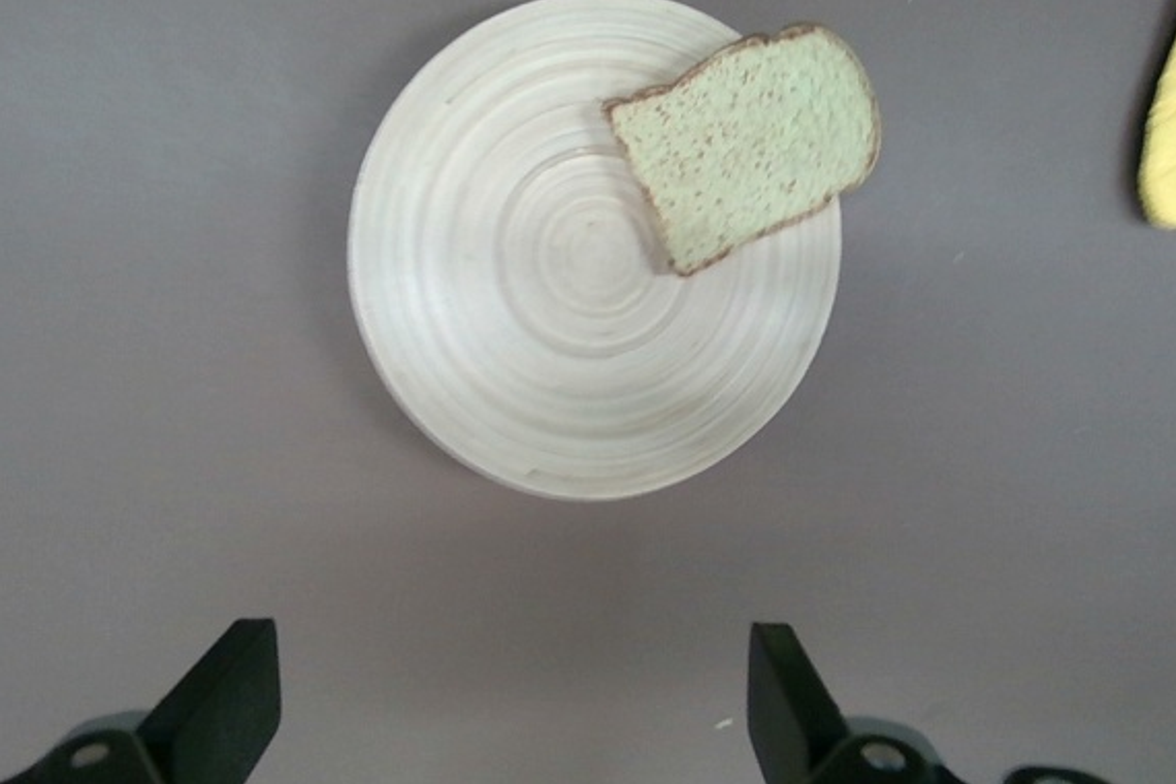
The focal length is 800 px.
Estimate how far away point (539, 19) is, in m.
0.44
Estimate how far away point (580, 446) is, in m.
0.52
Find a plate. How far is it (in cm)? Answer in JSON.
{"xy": [518, 298], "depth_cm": 50.3}
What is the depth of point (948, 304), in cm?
58.0
